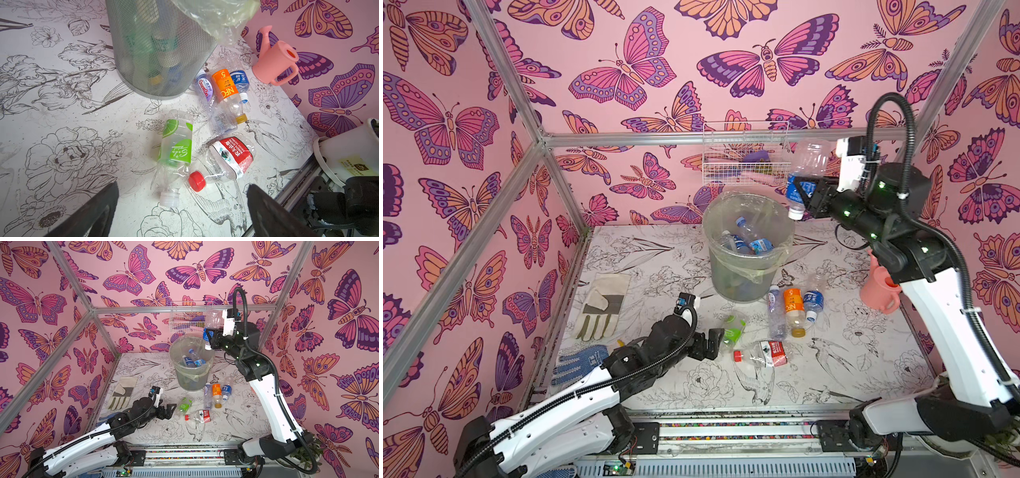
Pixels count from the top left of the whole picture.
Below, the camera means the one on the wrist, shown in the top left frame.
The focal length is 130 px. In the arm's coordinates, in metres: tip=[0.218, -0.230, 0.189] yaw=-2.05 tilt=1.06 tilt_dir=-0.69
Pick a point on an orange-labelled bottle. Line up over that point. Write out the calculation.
Orange-labelled bottle: pixel (225, 86)
Spot straight below the gripper: (148, 198)
Offset right in the image ≈ 0.170 m
Offset up in the image ≈ 0.254 m
Image right, in the arm's axes = (cos(yaw), sin(yaw)) = (cos(-2.05), sin(-2.05)) = (-0.461, -0.887)
Image up, in the arm's axes = (-sin(yaw), cos(yaw)) = (0.887, -0.461)
Move = offset right × image right + offset up × image up = 0.170 × (-0.461, -0.887) + 0.254 × (0.887, -0.461) = (0.147, -0.268) m
New position = tip + move = (0.218, -0.230) + (0.147, -0.268) = (0.365, -0.498) m
Distance to move = √(0.147² + (-0.268)²) = 0.306 m
Lined up already (within 0.02 m)? 0.306 ≥ 0.02, so no
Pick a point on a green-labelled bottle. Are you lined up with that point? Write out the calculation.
Green-labelled bottle: pixel (176, 147)
Spot straight below the gripper: (148, 198)
Offset right in the image ≈ 0.032 m
Offset up in the image ≈ 0.074 m
Image right, in the arm's axes = (cos(yaw), sin(yaw)) = (cos(-2.05), sin(-2.05)) = (-0.461, -0.887)
Image up, in the arm's axes = (-sin(yaw), cos(yaw)) = (0.887, -0.461)
Move = offset right × image right + offset up × image up = 0.032 × (-0.461, -0.887) + 0.074 × (0.887, -0.461) = (0.051, -0.062) m
New position = tip + move = (0.218, -0.230) + (0.051, -0.062) = (0.269, -0.292) m
Distance to move = √(0.051² + (-0.062)²) = 0.080 m
Lined up (within 0.02 m)? 0.080 ≥ 0.02, so no
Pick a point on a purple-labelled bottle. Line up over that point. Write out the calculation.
Purple-labelled bottle: pixel (205, 90)
Spot straight below the gripper: (148, 198)
Offset right in the image ≈ 0.112 m
Offset up in the image ≈ 0.234 m
Image right, in the arm's axes = (cos(yaw), sin(yaw)) = (cos(-2.05), sin(-2.05)) = (-0.461, -0.887)
Image up, in the arm's axes = (-sin(yaw), cos(yaw)) = (0.887, -0.461)
Move = offset right × image right + offset up × image up = 0.112 × (-0.461, -0.887) + 0.234 × (0.887, -0.461) = (0.156, -0.207) m
New position = tip + move = (0.218, -0.230) + (0.156, -0.207) = (0.374, -0.437) m
Distance to move = √(0.156² + (-0.207)²) = 0.259 m
Lined up already (within 0.02 m)? 0.259 ≥ 0.02, so no
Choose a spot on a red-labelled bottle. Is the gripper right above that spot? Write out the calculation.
Red-labelled bottle: pixel (229, 158)
Spot straight below the gripper: (148, 198)
Offset right in the image ≈ 0.163 m
Offset up in the image ≈ 0.074 m
Image right, in the arm's axes = (cos(yaw), sin(yaw)) = (cos(-2.05), sin(-2.05)) = (-0.461, -0.887)
Image up, in the arm's axes = (-sin(yaw), cos(yaw)) = (0.887, -0.461)
Move = offset right × image right + offset up × image up = 0.163 × (-0.461, -0.887) + 0.074 × (0.887, -0.461) = (-0.010, -0.179) m
New position = tip + move = (0.218, -0.230) + (-0.010, -0.179) = (0.208, -0.409) m
Distance to move = √((-0.010)² + (-0.179)²) = 0.179 m
Lined up (within 0.02 m)? 0.179 ≥ 0.02, so no
